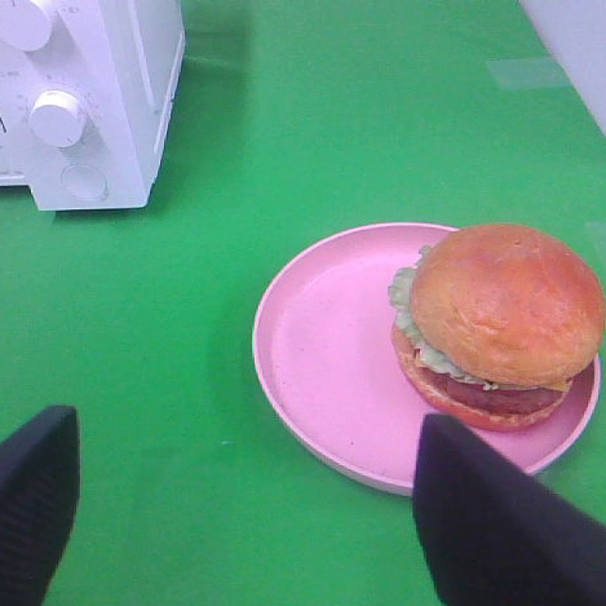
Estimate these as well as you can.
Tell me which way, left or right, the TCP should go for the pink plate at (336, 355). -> right
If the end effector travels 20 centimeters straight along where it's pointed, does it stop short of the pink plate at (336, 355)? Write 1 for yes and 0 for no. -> 1
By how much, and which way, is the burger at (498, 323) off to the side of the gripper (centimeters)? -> right: 13
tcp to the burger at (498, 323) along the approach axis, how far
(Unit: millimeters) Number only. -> 202
